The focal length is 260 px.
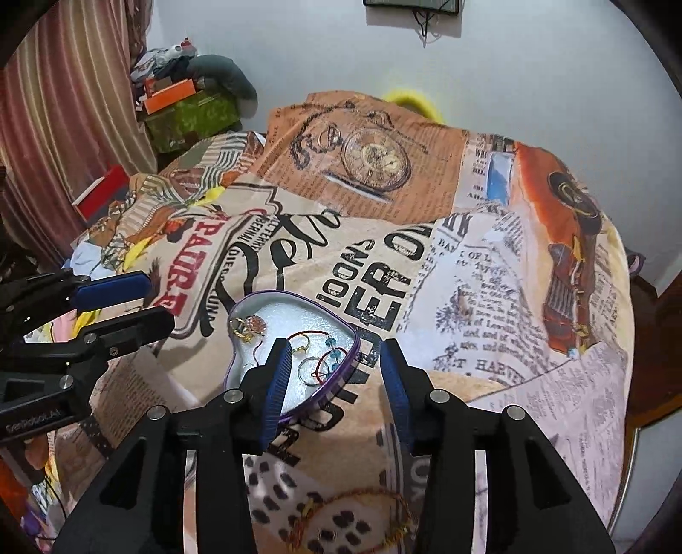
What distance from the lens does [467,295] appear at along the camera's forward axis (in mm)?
215

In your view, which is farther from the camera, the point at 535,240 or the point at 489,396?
the point at 535,240

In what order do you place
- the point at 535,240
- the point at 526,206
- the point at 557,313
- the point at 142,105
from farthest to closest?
the point at 142,105 > the point at 526,206 > the point at 535,240 > the point at 557,313

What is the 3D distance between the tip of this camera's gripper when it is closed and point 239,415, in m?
0.065

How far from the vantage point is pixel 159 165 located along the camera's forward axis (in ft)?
4.393

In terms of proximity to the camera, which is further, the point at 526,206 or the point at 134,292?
the point at 526,206

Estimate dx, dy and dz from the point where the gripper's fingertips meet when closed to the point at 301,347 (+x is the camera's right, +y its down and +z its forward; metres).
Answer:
(-0.023, 0.011, 0.058)

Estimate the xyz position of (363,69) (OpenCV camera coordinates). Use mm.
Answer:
(149, -1003, 941)

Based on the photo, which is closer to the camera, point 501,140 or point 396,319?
point 396,319

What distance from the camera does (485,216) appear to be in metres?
0.287

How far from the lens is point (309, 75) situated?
1.053 m

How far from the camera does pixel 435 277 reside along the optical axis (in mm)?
237

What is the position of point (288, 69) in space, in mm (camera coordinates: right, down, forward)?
(-234, -1134, 1056)

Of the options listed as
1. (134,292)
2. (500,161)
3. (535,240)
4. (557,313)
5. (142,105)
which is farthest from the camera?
(142,105)

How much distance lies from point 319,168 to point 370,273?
0.855 feet

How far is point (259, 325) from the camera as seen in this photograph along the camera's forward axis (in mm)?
199

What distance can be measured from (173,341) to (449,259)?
287mm

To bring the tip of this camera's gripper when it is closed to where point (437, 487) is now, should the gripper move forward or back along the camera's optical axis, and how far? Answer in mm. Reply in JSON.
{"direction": "back", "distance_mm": 87}

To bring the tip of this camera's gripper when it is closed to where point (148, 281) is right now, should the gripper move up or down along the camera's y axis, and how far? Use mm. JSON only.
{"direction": "up", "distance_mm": 36}

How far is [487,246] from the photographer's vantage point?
0.253 m

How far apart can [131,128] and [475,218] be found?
1.811m

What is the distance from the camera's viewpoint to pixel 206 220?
289mm

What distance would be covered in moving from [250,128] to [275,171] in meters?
1.384

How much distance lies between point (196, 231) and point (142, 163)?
5.161 ft

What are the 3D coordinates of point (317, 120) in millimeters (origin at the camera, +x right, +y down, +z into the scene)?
(-27, -299, 424)

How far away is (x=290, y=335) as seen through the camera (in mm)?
194

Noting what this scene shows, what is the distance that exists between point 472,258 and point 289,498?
0.267 m
